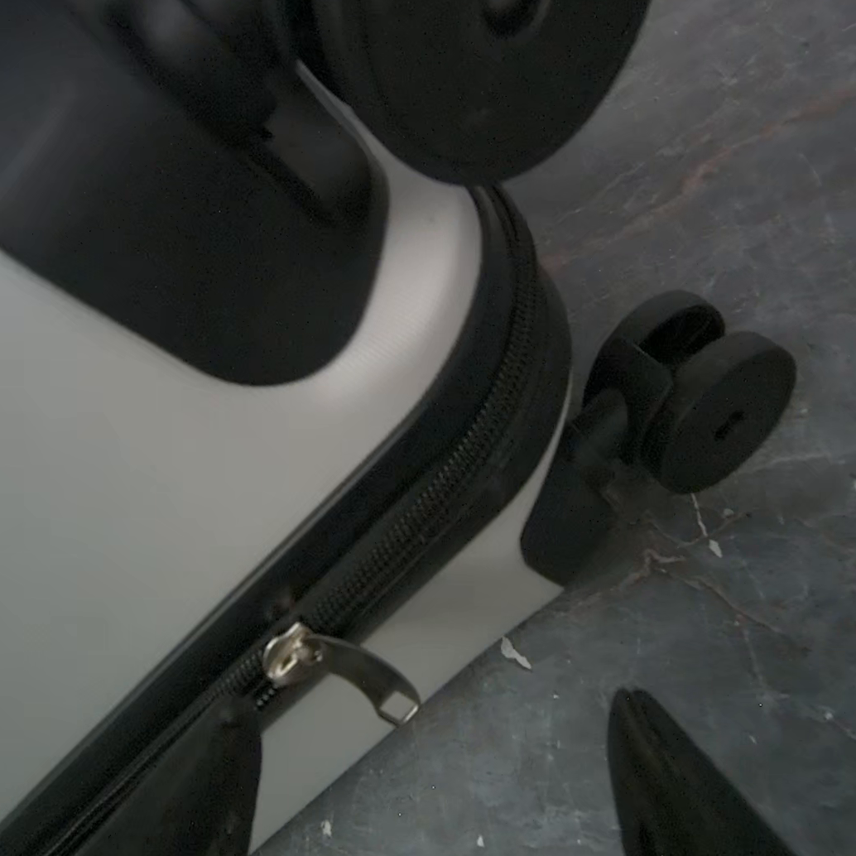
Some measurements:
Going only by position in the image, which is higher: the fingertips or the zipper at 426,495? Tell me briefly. In the image, the zipper at 426,495 appears higher than the fingertips.
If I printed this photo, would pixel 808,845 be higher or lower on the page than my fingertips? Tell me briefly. Pixel 808,845 is lower in the photo.
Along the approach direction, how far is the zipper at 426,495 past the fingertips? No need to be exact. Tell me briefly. Around 4 cm to go.
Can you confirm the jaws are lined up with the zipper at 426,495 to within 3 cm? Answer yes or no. yes
